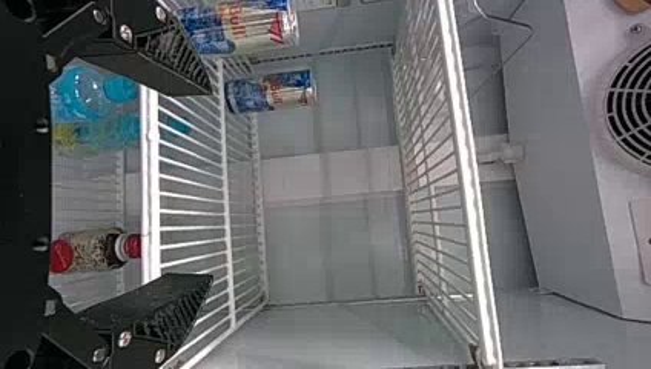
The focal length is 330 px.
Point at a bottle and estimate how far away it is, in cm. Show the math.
Pixel: (95, 249)
Opposite edges: (93, 231), (97, 271)
Size in pixels = √((97 − 93)² + (271 − 231)²) = 40 px
Physical size ≈ 5.9 cm
Depth = focal length × physical size / size in pixels = 330 × 5.9 / 40 = 48.7 cm
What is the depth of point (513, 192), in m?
0.60
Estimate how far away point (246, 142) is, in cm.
64.1
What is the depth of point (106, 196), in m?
0.65
